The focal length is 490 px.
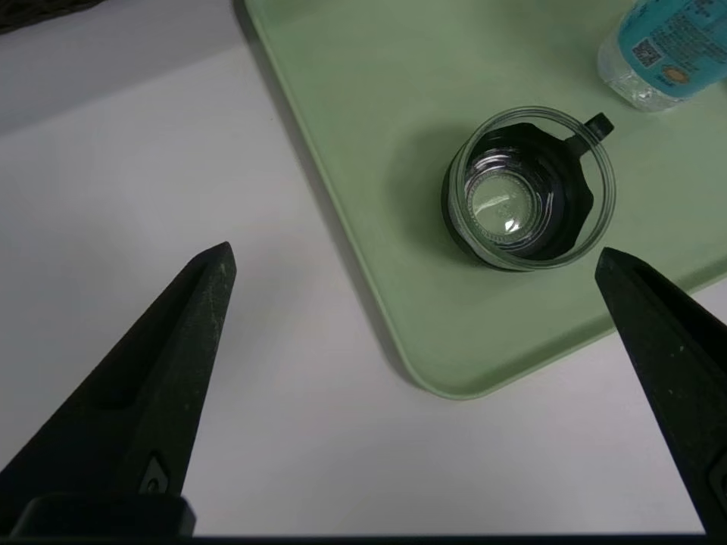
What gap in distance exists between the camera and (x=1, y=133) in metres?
0.258

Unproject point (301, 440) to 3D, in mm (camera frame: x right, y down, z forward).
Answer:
(-33, 90, 259)

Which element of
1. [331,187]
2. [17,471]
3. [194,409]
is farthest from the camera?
[331,187]

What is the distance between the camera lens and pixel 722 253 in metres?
0.278

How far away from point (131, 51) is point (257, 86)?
0.070m

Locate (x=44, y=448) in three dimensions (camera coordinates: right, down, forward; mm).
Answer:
(-45, 25, 69)

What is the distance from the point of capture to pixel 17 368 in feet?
0.827

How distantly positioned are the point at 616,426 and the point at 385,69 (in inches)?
9.43

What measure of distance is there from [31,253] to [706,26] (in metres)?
0.341

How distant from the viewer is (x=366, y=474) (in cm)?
26.1

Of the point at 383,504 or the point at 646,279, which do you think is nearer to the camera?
the point at 646,279

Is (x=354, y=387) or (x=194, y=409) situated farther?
(x=354, y=387)

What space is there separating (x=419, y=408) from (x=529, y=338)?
0.072 meters

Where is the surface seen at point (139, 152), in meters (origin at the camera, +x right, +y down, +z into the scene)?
(-0.119, -0.064, 0.263)

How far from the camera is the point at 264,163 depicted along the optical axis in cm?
26.7

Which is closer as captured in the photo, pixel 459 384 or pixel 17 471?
pixel 17 471

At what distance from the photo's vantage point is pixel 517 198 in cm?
27.1

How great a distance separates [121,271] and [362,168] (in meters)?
0.139

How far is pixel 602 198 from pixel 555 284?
0.055 m

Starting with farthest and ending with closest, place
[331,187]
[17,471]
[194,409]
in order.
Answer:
1. [331,187]
2. [194,409]
3. [17,471]

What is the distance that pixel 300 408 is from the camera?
26.0 cm

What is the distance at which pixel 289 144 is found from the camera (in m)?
0.268

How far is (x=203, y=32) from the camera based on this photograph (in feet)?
0.882
